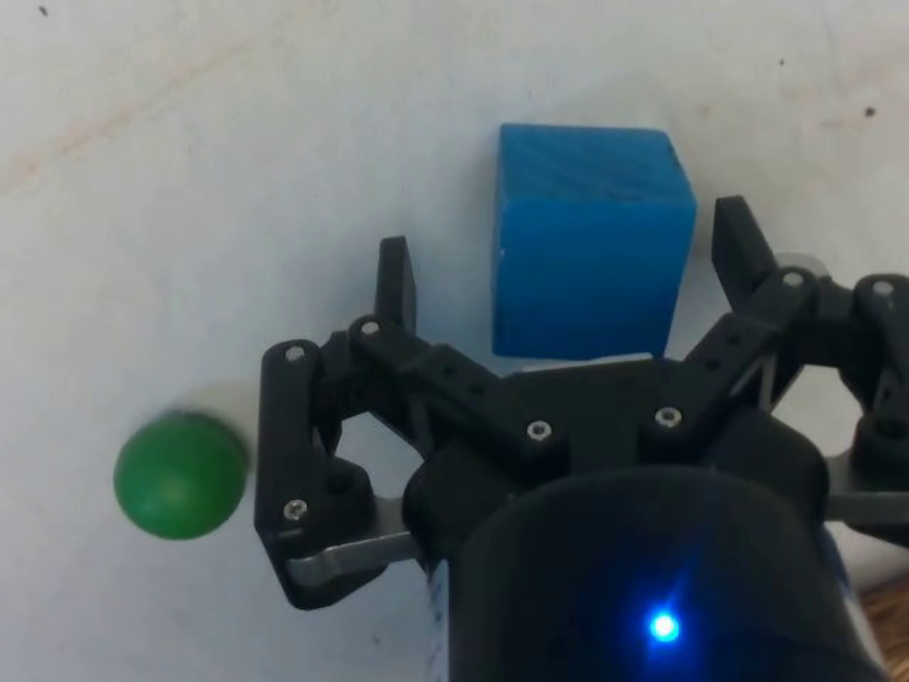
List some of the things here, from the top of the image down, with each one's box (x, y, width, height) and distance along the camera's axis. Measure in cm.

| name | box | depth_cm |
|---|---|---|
| blue wooden cube | [493, 124, 203, 235] | 21.3 |
| green ball | [114, 412, 133, 128] | 28.9 |

